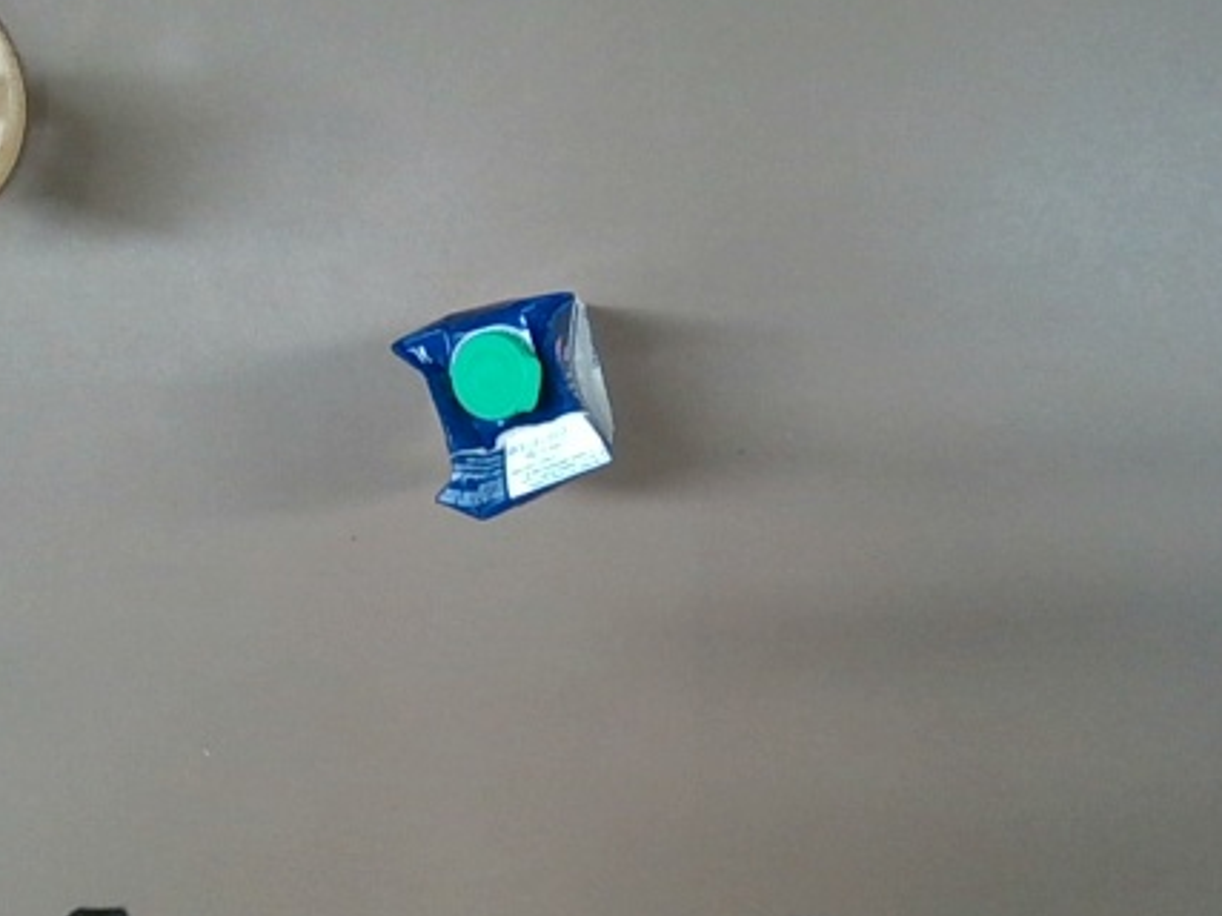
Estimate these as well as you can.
Input: Would the green cap near (499, 370) go between two walls 6 centimetres apart?
(a) No (b) Yes
Output: (b) Yes
